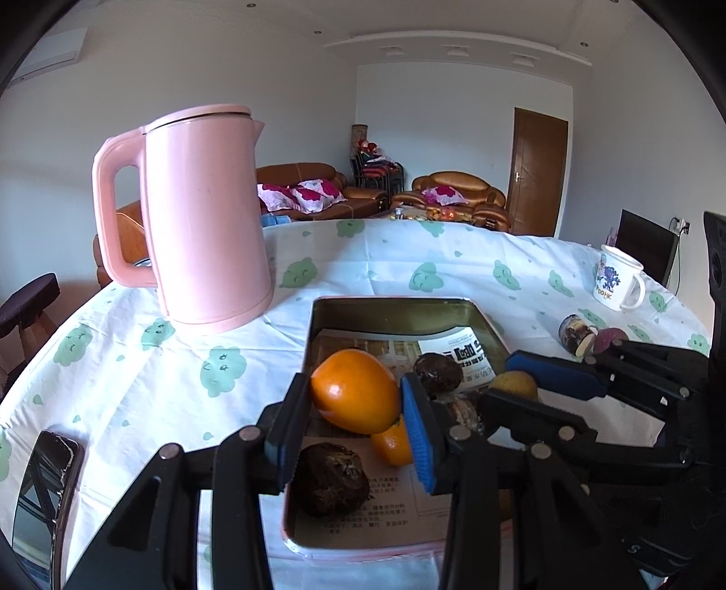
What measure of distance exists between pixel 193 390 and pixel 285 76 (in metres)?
3.689

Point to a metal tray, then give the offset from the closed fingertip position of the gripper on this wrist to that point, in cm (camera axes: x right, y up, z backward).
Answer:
[390, 305], offset (3.2, 3.9, -12.0)

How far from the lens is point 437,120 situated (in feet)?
11.043

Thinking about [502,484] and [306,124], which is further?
[306,124]

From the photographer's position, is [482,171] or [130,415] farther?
[482,171]

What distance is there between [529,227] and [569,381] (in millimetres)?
4447

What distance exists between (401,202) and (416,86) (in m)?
2.178

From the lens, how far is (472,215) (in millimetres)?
2937

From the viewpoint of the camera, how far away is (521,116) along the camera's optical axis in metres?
2.771

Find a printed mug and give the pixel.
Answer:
(617, 284)

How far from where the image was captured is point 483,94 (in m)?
2.845

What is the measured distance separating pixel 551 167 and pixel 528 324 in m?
4.309

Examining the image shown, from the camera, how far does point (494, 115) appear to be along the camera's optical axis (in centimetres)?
294.3

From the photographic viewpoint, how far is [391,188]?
3.777 meters

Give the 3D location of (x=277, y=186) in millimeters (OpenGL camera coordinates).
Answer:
(-786, 1256, -2544)

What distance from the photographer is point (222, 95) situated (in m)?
1.852

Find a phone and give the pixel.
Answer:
[43, 495]

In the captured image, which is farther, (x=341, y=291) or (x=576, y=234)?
(x=576, y=234)

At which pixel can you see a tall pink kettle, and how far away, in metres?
[204,218], 0.220 metres

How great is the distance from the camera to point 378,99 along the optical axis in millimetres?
3558

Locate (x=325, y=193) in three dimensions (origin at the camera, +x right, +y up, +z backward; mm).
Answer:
(-321, 1262, -2789)
